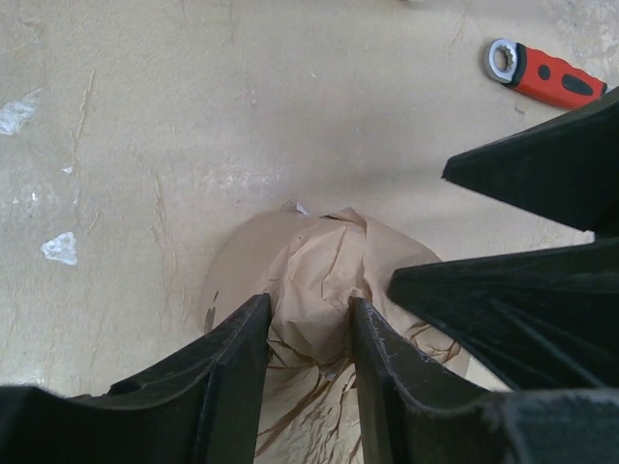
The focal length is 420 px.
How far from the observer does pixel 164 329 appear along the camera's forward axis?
0.25 m

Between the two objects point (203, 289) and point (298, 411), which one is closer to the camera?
point (298, 411)

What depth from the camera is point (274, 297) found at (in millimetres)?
148

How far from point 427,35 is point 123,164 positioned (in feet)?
0.74

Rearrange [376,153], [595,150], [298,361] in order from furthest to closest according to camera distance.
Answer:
[376,153]
[595,150]
[298,361]

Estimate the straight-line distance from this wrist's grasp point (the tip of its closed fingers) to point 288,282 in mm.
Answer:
11

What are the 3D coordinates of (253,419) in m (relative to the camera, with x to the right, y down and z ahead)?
(-0.016, 0.053, 0.118)

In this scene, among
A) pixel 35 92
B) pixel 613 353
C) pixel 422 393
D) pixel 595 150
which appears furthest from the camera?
pixel 35 92

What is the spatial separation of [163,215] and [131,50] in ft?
0.30

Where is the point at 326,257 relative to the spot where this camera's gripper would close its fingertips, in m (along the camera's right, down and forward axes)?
(0.005, -0.016, 0.004)

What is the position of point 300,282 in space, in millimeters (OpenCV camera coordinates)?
(-3, 18, 147)

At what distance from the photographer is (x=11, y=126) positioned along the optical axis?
0.708ft

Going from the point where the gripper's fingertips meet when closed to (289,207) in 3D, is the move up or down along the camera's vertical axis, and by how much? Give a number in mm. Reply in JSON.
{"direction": "up", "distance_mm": 41}

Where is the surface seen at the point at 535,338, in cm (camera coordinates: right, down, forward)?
(6.9, 3.3, 12.3)

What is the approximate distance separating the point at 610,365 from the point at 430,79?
244 mm

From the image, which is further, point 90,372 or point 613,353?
point 90,372

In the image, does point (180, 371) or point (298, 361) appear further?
point (298, 361)

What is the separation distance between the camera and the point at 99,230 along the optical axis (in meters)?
0.23

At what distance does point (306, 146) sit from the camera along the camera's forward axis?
10.73 inches

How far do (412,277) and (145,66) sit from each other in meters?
0.19

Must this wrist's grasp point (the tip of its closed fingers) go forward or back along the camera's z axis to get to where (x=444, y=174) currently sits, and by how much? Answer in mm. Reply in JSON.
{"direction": "forward", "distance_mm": 64}

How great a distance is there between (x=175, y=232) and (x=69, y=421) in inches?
8.43

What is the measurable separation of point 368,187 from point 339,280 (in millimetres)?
152

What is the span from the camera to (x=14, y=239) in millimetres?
219

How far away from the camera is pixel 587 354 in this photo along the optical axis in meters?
0.12

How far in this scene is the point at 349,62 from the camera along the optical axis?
280mm

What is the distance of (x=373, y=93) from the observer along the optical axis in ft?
0.94
